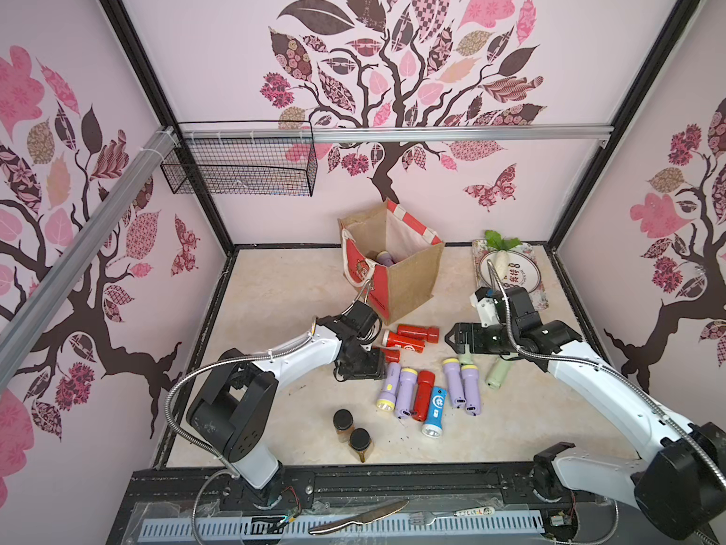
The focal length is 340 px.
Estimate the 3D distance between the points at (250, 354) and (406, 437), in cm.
49.4
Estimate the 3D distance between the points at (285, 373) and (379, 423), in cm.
43.7
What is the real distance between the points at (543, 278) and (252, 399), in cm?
99.2
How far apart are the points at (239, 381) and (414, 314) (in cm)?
63.6
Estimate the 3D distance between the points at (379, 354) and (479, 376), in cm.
29.8
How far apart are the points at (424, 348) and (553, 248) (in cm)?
68.0
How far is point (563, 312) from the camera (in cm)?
105.8
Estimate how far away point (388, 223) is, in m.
1.086
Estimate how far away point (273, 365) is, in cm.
50.3
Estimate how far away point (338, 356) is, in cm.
64.0
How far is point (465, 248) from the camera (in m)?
1.233
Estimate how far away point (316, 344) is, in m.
0.588
